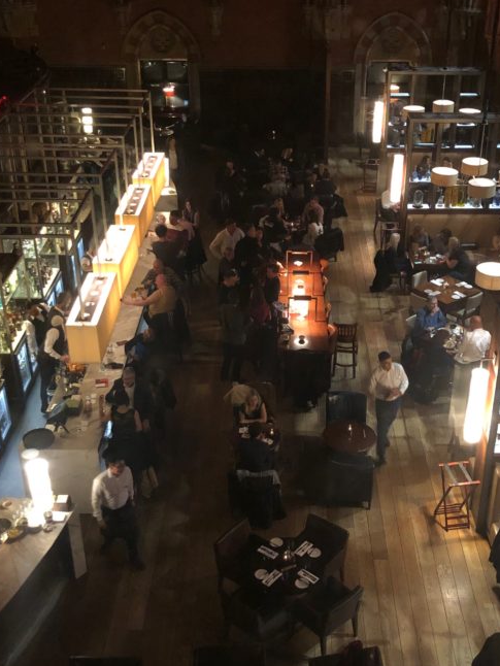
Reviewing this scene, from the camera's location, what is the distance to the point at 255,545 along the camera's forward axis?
277 inches

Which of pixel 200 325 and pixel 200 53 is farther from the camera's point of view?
pixel 200 53

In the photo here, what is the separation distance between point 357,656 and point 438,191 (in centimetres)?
942

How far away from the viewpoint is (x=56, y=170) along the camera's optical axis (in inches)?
408

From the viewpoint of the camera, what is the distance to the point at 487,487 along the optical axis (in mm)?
7777

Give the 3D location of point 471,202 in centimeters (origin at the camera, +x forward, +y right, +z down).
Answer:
(1377, 359, -211)

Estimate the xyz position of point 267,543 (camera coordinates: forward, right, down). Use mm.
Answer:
(7067, 146, 1738)

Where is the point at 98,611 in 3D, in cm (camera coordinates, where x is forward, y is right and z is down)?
(723, -126, 233)

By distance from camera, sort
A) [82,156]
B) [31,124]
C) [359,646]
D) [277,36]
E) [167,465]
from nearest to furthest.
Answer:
[359,646]
[167,465]
[31,124]
[82,156]
[277,36]

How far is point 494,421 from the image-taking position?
24.5 ft

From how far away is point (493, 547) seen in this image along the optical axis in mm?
7155

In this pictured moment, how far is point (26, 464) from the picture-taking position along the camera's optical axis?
7.07 metres

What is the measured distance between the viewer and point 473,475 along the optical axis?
8182 millimetres

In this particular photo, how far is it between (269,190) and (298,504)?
280 inches

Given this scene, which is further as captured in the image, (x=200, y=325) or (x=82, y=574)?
(x=200, y=325)

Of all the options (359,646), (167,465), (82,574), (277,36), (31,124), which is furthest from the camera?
(277,36)

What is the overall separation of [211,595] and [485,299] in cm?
602

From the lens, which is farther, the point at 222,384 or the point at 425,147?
the point at 425,147

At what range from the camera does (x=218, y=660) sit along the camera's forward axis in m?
5.91

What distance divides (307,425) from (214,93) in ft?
37.4

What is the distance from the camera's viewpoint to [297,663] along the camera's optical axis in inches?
266

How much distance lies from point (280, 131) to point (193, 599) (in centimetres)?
1378

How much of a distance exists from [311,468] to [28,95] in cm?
606
